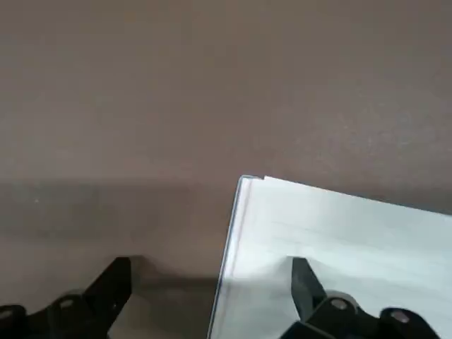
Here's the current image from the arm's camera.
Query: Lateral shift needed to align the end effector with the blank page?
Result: Right: 9 centimetres.
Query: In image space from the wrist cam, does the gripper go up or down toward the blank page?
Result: Up.
